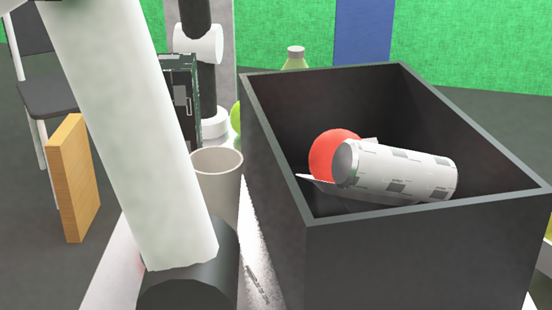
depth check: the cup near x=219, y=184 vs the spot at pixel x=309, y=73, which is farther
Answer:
spot at pixel x=309, y=73
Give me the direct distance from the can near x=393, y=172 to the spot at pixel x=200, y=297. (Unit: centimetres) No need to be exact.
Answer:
24
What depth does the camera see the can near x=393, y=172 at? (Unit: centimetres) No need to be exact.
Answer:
58
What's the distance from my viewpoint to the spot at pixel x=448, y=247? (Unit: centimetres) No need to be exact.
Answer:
57
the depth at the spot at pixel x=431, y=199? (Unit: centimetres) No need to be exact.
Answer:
62
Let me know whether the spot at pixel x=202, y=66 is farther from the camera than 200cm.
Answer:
no
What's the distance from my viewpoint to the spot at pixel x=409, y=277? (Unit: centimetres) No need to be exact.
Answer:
57
